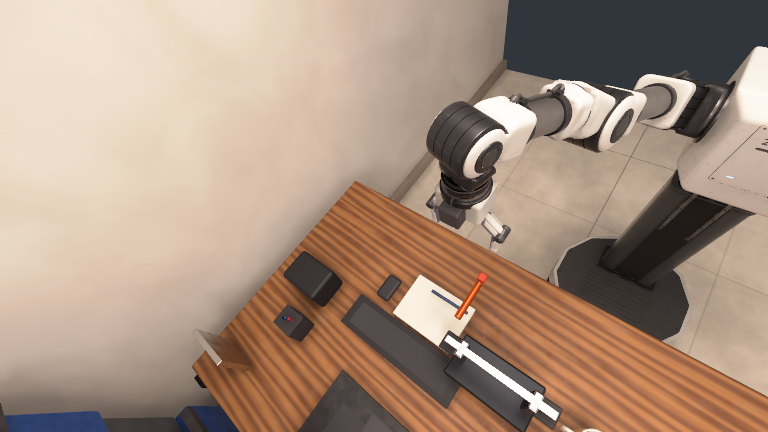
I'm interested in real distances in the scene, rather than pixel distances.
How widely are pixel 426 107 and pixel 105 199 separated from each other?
1774 mm

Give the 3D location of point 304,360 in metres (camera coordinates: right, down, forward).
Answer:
(-0.294, 0.535, 1.184)

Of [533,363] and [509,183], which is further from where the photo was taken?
[509,183]

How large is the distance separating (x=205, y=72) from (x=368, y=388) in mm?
1163

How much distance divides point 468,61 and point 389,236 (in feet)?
5.419

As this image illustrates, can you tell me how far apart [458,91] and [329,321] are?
6.386 ft

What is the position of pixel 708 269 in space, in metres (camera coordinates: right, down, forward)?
(1.731, 0.285, 1.706)

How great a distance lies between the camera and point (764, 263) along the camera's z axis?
5.458ft

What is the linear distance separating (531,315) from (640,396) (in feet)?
1.122

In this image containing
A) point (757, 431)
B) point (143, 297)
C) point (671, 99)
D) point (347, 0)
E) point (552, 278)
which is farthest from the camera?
point (552, 278)

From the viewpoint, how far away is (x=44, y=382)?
3.426ft

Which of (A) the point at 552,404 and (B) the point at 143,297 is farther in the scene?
(B) the point at 143,297

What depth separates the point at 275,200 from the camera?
1.473 meters

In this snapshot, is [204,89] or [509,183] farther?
[509,183]

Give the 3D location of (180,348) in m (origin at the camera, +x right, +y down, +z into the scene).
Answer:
(-0.904, 0.589, 1.421)

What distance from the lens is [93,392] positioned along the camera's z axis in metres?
1.192

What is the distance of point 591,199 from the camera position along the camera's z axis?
6.729 ft

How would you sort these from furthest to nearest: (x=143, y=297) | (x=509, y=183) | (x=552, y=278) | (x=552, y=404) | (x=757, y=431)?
(x=509, y=183) → (x=552, y=278) → (x=143, y=297) → (x=757, y=431) → (x=552, y=404)

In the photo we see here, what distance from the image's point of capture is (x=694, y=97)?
676mm

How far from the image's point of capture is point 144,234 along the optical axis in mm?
1085

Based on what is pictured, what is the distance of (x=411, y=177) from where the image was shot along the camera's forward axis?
2.349 m

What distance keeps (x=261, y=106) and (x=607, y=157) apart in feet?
7.254

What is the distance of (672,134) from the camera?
2161 millimetres
